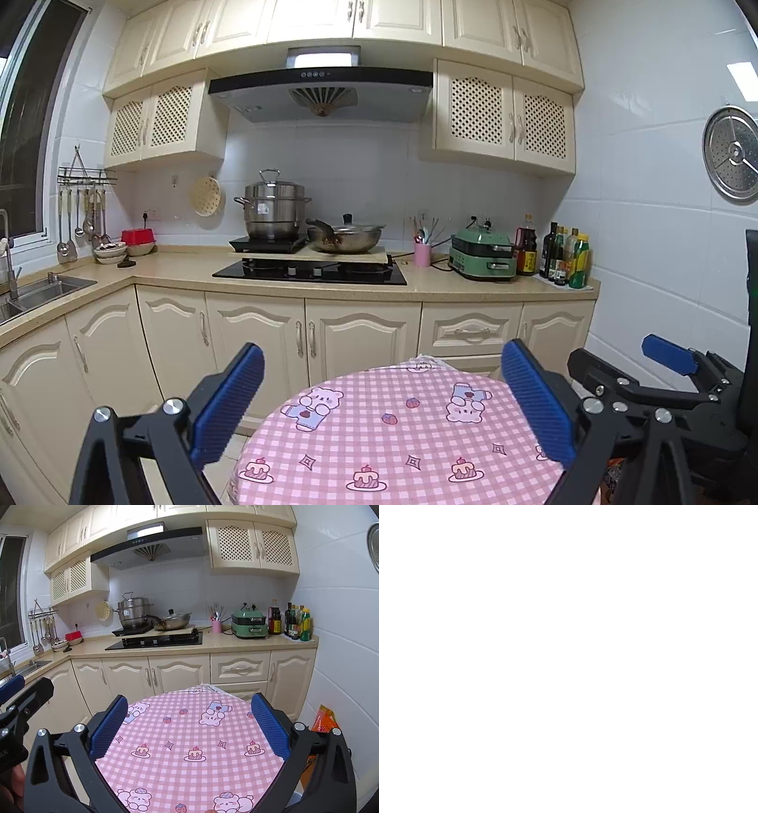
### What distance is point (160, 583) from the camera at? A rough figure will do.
Maybe 1357 mm.

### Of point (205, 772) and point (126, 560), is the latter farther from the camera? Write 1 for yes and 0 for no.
1

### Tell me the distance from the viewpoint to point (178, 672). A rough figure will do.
It's 1020 mm away.

